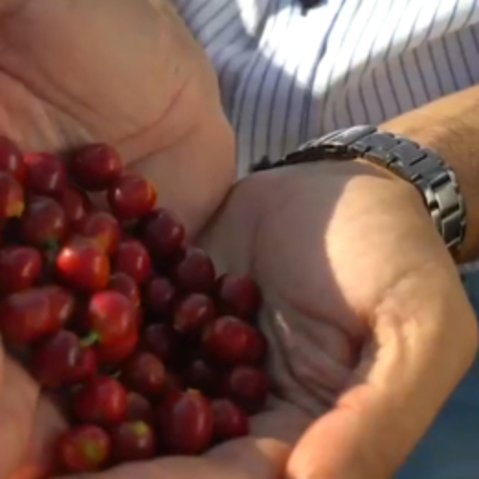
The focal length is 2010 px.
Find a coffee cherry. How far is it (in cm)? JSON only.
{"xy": [186, 423], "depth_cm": 49.8}
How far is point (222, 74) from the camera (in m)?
0.60
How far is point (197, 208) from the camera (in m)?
0.57
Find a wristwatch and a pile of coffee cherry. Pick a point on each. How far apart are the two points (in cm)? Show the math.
Wristwatch: at (397, 164), depth ≈ 53.6 cm
Pile of coffee cherry: at (111, 305), depth ≈ 51.7 cm
Gap in the image plane ≈ 8.5 cm
Depth gap = 53.6 - 51.7 = 1.9 cm
Straight-line distance = √(gap in the image plane² + depth gap²) = √(8.5² + 1.9²) = 8.7 cm
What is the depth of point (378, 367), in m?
0.48
